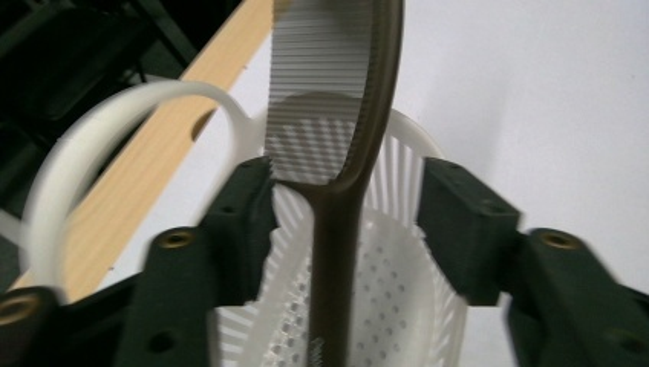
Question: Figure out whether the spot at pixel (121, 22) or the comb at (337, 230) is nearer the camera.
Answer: The comb at (337, 230).

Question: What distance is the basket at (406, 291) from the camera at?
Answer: 17.8 centimetres.

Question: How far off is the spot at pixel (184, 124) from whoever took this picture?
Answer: 32.5 centimetres.

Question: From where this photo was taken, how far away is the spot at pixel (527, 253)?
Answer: 7.0 centimetres.

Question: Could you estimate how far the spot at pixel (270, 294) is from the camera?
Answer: 18.5 centimetres.

